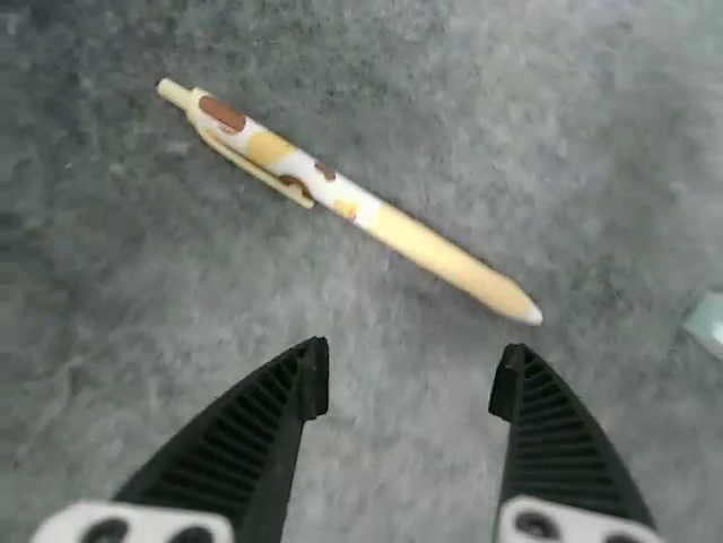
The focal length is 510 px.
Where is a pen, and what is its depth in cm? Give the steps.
Position in the image: (339, 198)
Edges: (156, 88), (538, 324)
Size in pixels = √((538 - 156)² + (324 - 88)²) = 449 px
Actual size ≈ 15.6 cm
Depth = focal length × actual size / size in pixels = 510 × 15.6 / 449 = 17.7 cm
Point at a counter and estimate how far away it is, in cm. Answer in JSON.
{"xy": [588, 102], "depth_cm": 18.5}
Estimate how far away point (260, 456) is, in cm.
9.1
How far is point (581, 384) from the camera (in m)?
0.188
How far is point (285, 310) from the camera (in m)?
0.178
